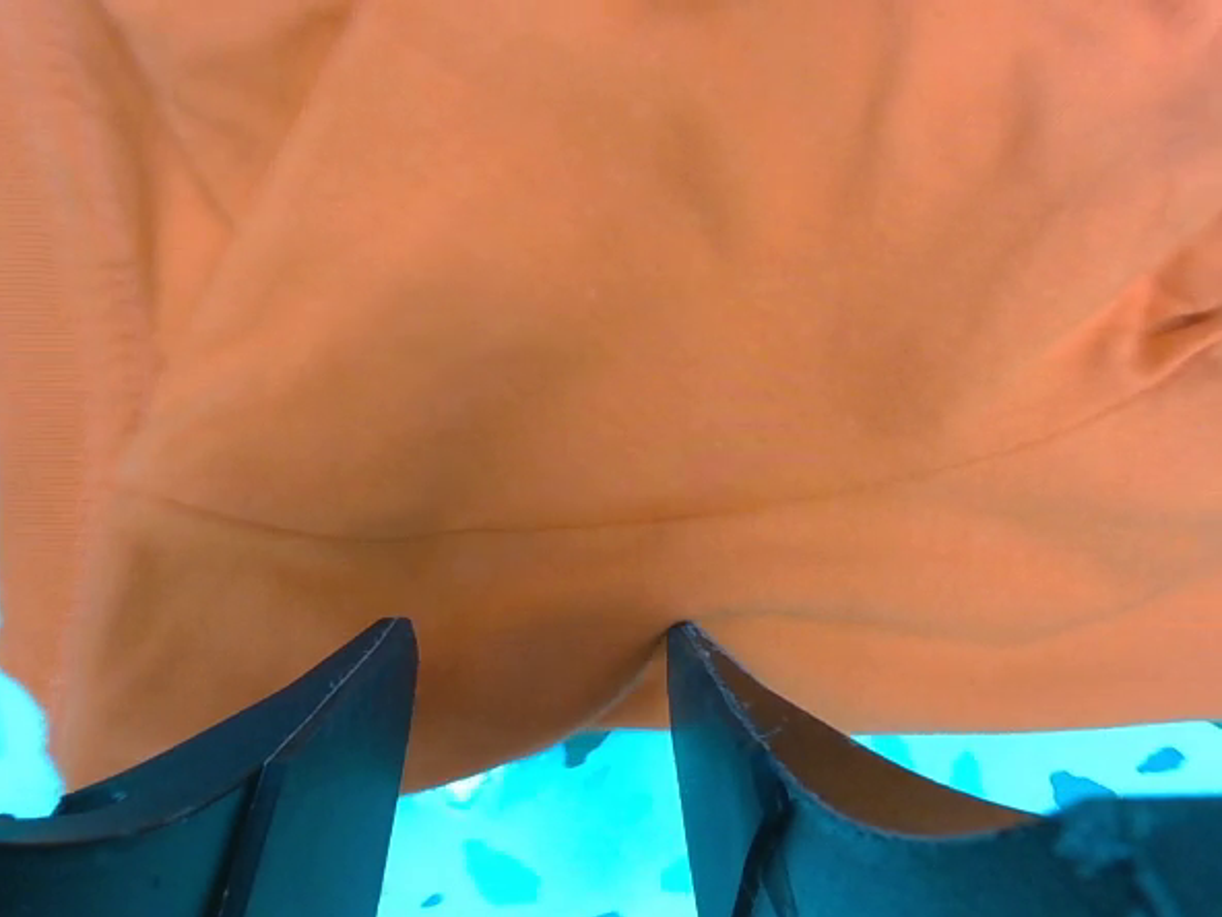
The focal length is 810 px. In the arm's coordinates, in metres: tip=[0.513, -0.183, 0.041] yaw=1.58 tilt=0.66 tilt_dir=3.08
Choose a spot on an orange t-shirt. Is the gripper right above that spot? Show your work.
Orange t-shirt: pixel (550, 331)
Where the gripper would land: (537, 609)
Gap right in the image ≈ 0.004 m
Gap up in the image ≈ 0.055 m
Image right, in the arm's axes = (cos(yaw), sin(yaw)) = (cos(1.58), sin(1.58)) = (-0.009, 1.000)
Image up, in the arm's axes = (-sin(yaw), cos(yaw)) = (-1.000, -0.009)
Move = gap right · image right + gap up · image up = 0.004 · (-0.009, 1.000) + 0.055 · (-1.000, -0.009) = (-0.055, 0.004) m
New position = tip + move = (0.513, -0.183) + (-0.055, 0.004) = (0.458, -0.179) m
Distance to move = √((-0.055)² + 0.004²) = 0.055 m
Lined up (within 0.02 m)? 0.055 ≥ 0.02, so no
